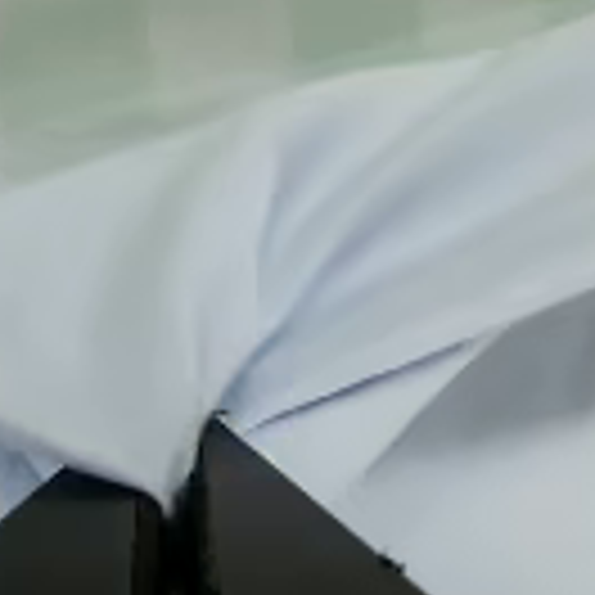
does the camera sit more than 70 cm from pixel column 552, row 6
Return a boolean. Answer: False
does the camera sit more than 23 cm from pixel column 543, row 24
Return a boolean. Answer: True
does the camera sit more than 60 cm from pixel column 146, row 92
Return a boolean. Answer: False
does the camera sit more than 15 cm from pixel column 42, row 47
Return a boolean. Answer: True
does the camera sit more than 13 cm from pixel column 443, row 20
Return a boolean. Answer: True
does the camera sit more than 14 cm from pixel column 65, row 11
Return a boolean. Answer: True
